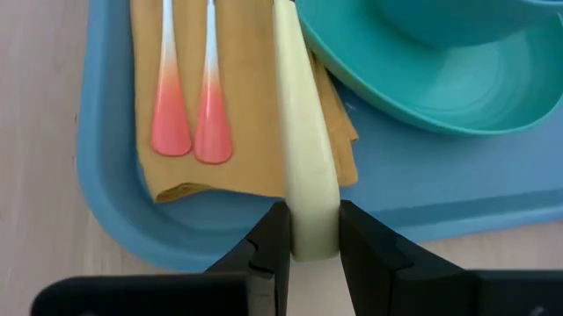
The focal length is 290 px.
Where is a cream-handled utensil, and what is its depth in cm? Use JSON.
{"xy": [311, 183], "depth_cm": 10.3}
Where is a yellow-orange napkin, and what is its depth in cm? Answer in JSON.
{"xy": [179, 176], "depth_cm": 14.3}
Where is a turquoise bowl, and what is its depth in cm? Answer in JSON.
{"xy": [484, 89], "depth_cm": 23.1}
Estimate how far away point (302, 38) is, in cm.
12.7
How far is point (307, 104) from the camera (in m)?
0.113
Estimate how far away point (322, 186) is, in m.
0.103
